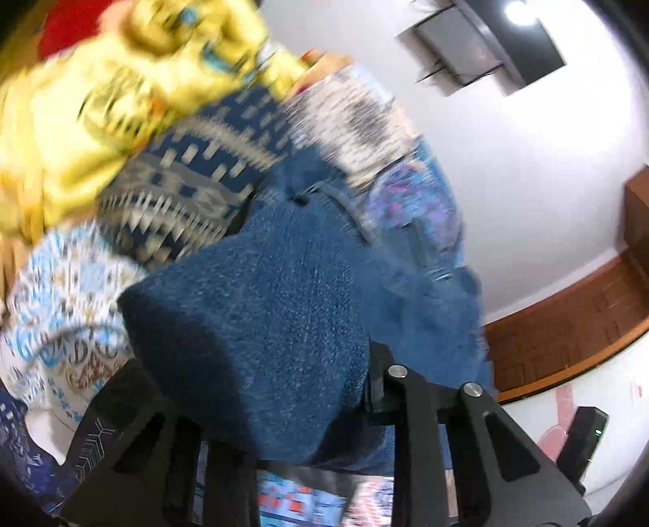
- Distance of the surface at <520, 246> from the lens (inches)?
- I'd say 56.3in.
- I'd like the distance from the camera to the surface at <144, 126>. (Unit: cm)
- It's 13.0cm away.
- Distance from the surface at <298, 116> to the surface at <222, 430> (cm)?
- I get 38.2cm.
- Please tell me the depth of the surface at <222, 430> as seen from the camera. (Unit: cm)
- About 4.6cm from the camera.
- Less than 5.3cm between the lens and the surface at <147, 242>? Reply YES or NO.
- NO
